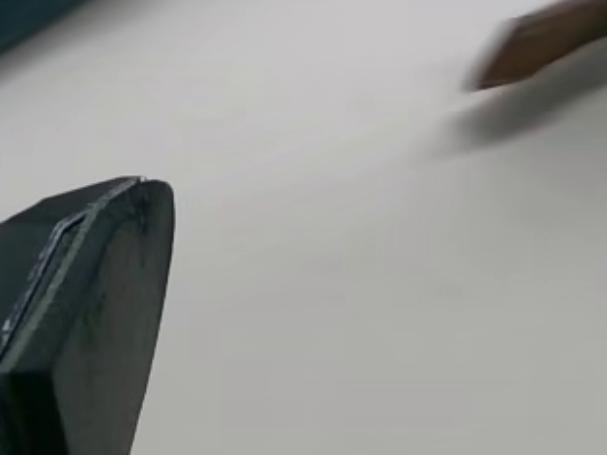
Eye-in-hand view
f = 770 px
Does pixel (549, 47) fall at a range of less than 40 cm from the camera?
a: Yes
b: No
a: Yes
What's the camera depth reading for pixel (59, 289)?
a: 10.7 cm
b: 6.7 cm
b: 6.7 cm
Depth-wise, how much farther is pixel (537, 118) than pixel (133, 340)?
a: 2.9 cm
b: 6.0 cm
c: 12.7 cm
c: 12.7 cm
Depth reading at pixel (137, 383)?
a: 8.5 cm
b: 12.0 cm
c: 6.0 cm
a: 8.5 cm
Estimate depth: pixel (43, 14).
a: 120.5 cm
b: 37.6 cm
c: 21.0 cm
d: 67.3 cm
c: 21.0 cm
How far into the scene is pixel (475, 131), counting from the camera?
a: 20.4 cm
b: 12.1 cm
a: 20.4 cm
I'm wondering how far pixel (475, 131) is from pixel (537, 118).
2.0 cm
